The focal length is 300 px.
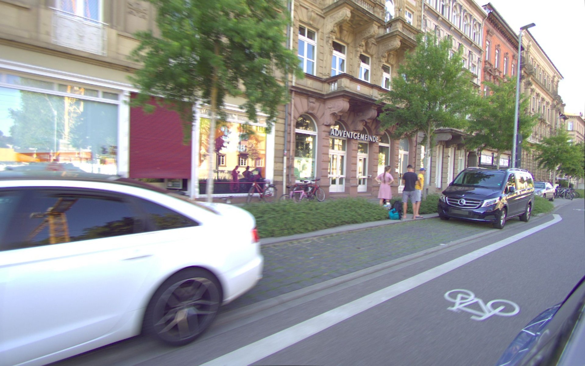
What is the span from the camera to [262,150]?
1313 centimetres

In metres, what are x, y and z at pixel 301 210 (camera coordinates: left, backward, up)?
(-0.32, -7.60, -0.74)

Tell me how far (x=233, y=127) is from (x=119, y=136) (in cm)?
415

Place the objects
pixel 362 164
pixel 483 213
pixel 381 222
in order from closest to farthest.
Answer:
pixel 381 222
pixel 483 213
pixel 362 164

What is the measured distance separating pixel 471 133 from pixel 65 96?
22.4m

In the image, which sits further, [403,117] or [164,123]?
[403,117]

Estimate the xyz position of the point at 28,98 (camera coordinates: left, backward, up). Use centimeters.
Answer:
(706, -822, 212)

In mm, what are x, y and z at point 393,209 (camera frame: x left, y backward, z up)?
(-3379, -9776, -942)

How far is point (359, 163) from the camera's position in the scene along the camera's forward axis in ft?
62.7

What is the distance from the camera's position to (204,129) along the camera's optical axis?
11.4 meters

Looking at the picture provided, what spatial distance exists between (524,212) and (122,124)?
1448cm

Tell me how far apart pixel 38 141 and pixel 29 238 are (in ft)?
22.6

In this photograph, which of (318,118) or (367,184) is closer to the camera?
(318,118)

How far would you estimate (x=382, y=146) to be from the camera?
801 inches

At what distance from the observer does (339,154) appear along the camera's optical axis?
647 inches

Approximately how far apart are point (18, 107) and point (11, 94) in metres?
0.34

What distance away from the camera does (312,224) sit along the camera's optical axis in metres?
7.39

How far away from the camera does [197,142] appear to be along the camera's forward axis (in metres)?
11.0

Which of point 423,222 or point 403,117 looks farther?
point 403,117

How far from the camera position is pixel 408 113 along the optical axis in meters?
12.3

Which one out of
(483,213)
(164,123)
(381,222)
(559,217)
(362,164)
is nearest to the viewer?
(381,222)

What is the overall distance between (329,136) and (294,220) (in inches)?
370

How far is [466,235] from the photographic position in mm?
7836
